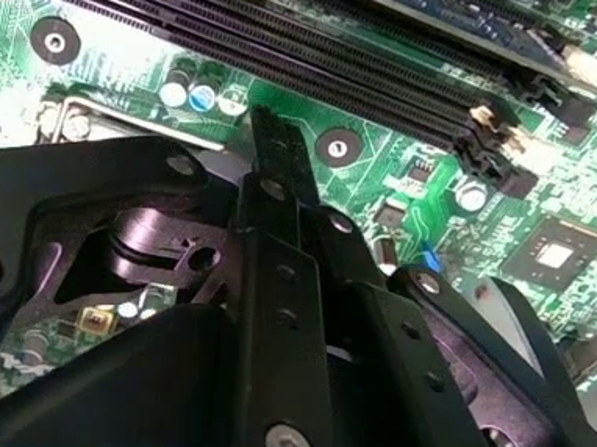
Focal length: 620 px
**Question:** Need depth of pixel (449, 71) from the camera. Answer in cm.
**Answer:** 15.0

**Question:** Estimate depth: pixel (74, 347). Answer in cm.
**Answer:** 20.5

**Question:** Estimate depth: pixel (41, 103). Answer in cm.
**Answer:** 14.9

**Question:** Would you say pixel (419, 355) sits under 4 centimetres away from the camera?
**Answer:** Nope.

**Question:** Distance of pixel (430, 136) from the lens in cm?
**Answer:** 15.4

